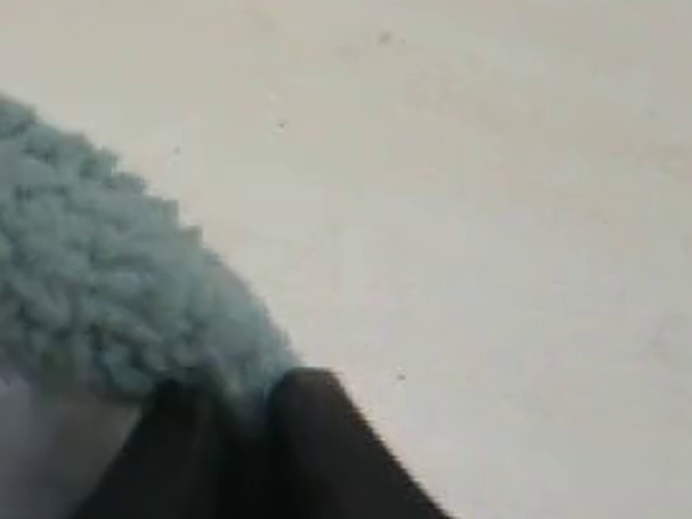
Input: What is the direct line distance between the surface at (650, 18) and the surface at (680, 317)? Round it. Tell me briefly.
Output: Approximately 0.10 metres.
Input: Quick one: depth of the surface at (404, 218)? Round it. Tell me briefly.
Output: 0.36 metres, roughly.
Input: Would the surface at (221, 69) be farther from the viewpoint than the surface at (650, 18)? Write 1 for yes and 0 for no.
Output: 0
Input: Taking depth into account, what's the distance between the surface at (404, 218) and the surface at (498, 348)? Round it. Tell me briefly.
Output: 0.05 metres or so.
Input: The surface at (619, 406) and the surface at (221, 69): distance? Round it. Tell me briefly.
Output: Straight line: 0.15 metres.
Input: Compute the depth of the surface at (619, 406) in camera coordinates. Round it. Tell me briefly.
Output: About 0.39 metres from the camera.
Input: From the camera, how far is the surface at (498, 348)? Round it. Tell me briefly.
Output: 0.37 metres from the camera.
